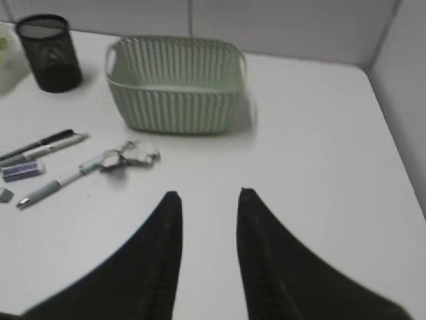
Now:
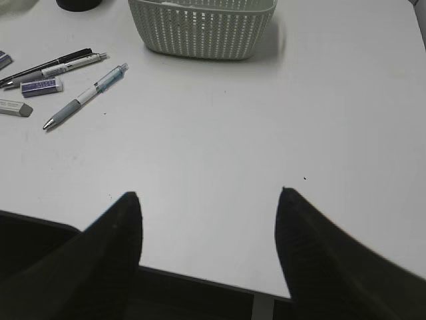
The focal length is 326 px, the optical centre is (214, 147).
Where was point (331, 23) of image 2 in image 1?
[297, 96]
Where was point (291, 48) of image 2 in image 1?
[262, 120]
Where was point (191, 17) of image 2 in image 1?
[169, 98]
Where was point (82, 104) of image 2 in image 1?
[62, 185]
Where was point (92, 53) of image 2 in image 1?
[73, 134]
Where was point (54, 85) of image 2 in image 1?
[36, 167]
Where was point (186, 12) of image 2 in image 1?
[164, 94]
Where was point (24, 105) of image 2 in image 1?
[5, 190]
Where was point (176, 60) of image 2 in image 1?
[156, 136]
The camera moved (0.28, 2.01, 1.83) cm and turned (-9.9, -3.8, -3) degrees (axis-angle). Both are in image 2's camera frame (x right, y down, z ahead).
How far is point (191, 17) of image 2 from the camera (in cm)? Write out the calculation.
Match in image 1: (169, 98)
Lens distortion: small
With the camera's turn undone = (169, 98) rotated by (9.9, 3.8, 3) degrees = (194, 37)
Shift in y = 37 − 17 = 20 px
Pixels from centre = 37 − 147 = -110 px
Depth = (focal length × move down − pixels from centre × move ahead) ÷ shift = (326 × 2.01 − (-110) × 1.83) ÷ 20 = (655.26 − (-201.3)) ÷ 20 = 856.56 ÷ 20 = 42.8 cm
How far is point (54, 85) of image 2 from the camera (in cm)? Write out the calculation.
Match in image 1: (36, 167)
Lens distortion: small
With the camera's turn undone = (36, 167) rotated by (9.9, 3.8, 3) degrees = (63, 102)
Shift in y = 102 − 85 = 17 px
Pixels from centre = 102 − 147 = -45 px
Depth = (focal length × move down − pixels from centre × move ahead) ÷ shift = (326 × 2.01 − (-45) × 1.83) ÷ 17 = (655.26 − (-82.35)) ÷ 17 = 737.61 ÷ 17 = 43.4 cm
